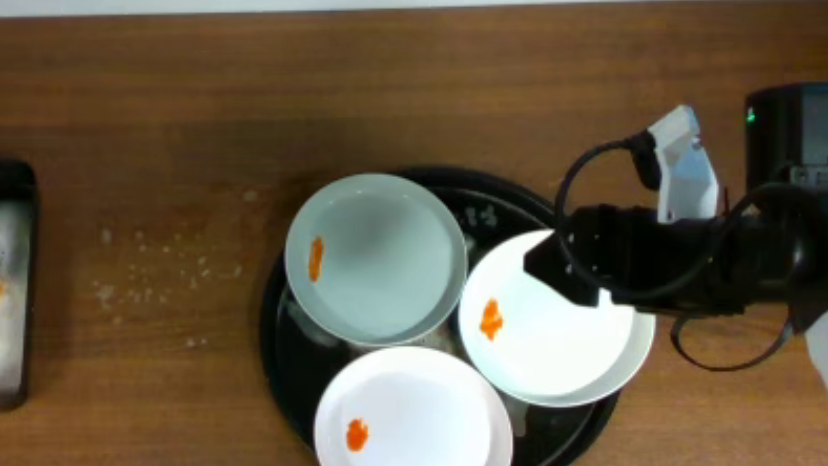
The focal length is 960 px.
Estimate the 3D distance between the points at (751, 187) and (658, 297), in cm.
9.2
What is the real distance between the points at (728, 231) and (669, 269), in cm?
4.4
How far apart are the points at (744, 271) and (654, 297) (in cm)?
6.5
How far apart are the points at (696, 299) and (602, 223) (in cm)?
7.6
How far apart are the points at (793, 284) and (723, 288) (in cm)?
9.3
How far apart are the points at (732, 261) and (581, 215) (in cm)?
10.0
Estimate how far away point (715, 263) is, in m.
0.587
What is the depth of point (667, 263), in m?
0.615
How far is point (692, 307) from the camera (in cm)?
64.7
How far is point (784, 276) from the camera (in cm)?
49.2
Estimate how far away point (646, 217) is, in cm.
61.9
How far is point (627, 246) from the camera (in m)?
0.614
